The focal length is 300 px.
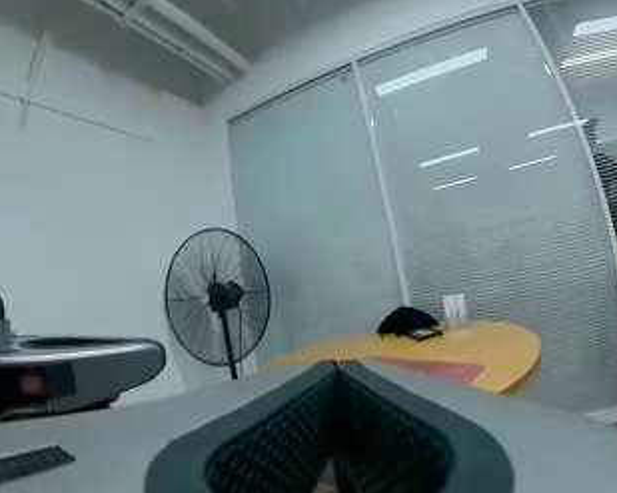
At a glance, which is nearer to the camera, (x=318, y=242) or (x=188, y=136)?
(x=318, y=242)

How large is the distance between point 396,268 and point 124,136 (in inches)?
70.23

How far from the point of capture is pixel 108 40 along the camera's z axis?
1608 mm

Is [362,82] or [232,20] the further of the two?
[232,20]

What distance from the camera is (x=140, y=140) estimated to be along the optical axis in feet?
5.770

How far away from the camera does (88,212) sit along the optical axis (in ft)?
4.731

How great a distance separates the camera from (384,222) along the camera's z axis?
61.32 inches

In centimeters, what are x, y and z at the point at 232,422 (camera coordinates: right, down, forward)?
(-2.1, 4.7, 7.6)

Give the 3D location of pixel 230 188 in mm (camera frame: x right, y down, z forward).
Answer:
(-547, -396, 2063)

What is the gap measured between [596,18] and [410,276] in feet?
5.830

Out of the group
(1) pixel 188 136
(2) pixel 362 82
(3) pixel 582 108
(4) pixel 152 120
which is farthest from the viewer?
(1) pixel 188 136

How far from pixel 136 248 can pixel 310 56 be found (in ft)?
5.301

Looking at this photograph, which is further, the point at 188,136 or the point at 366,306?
the point at 188,136

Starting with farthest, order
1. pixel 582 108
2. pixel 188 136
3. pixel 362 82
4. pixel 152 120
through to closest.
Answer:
pixel 188 136, pixel 152 120, pixel 362 82, pixel 582 108

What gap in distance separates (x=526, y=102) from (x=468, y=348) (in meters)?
1.232

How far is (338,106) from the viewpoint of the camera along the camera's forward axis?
66.68 inches

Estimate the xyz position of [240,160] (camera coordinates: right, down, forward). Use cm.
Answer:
(-48.4, -59.4, 205.3)

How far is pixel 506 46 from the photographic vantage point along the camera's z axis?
3.922 feet

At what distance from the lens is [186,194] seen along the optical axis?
198.3 cm

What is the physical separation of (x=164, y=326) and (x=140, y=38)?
6.613ft

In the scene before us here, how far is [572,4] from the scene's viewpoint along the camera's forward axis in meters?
0.970

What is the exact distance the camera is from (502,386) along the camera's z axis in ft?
1.795

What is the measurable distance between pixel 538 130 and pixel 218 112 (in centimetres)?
213.1
